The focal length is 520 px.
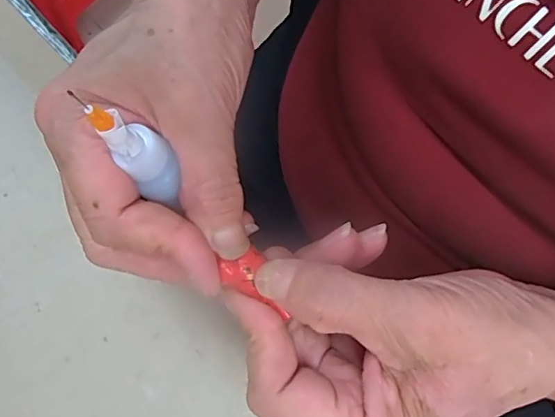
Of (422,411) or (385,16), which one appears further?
(385,16)

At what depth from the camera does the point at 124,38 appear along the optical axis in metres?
0.17

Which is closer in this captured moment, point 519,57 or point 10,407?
point 519,57

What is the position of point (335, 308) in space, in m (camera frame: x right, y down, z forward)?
(0.019, 0.033, 0.173)

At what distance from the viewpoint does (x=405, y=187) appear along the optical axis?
0.847 ft

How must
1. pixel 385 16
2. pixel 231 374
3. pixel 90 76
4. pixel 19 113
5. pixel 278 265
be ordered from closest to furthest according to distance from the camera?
1. pixel 90 76
2. pixel 278 265
3. pixel 385 16
4. pixel 231 374
5. pixel 19 113

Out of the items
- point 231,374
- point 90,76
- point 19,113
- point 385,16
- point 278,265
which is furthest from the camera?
point 19,113

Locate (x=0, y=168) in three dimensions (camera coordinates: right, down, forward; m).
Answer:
(-0.144, -0.021, 0.261)

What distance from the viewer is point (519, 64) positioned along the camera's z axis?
18.0cm

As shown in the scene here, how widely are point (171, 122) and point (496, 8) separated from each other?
0.368ft

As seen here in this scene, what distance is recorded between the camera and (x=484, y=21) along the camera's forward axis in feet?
0.59

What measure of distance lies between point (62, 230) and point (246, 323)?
0.400ft

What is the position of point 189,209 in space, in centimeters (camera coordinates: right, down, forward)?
(-3.1, 0.0, 18.3)

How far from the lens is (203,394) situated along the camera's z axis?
0.24m

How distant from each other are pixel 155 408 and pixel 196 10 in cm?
17.6

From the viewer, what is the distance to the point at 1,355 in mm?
240

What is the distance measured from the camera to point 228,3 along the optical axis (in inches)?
7.35

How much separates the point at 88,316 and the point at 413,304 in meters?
0.15

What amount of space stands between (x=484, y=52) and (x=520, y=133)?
3.0 cm

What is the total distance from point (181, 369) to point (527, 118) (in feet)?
0.58

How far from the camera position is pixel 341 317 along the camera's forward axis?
17.2 cm

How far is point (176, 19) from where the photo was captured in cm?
17.3
